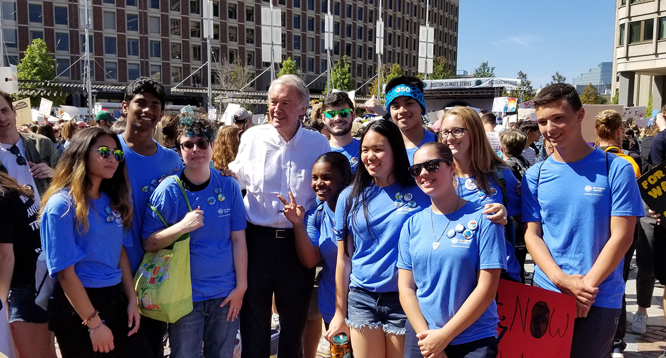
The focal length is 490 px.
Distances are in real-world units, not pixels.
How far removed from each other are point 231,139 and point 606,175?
4.22 m

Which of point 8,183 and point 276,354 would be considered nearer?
point 8,183

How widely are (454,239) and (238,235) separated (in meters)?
1.53

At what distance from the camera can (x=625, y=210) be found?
112 inches

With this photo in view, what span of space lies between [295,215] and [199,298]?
849 mm

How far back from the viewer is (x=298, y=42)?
217 feet

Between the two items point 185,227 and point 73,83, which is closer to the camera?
point 185,227

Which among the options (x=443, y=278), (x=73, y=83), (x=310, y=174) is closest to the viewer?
(x=443, y=278)

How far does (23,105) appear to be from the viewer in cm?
711

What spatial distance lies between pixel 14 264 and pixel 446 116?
2.93m

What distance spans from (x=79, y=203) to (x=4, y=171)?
0.76m

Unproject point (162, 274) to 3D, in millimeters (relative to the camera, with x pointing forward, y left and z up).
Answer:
(3076, 1068, -598)

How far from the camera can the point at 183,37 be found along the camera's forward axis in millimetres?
59125

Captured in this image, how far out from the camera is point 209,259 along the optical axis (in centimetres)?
330

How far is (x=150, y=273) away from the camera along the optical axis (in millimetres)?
3111

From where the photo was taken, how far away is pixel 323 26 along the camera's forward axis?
224 feet

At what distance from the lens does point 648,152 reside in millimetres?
5406

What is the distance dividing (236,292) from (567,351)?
216cm

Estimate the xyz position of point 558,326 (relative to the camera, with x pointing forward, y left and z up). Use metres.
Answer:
(3.00, -1.38, -0.90)

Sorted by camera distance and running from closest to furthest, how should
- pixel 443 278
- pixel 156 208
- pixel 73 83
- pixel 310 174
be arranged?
1. pixel 443 278
2. pixel 156 208
3. pixel 310 174
4. pixel 73 83

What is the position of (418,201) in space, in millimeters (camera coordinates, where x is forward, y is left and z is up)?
(3119, -546, -146)

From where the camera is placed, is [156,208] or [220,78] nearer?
[156,208]

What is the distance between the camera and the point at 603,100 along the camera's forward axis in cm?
4703
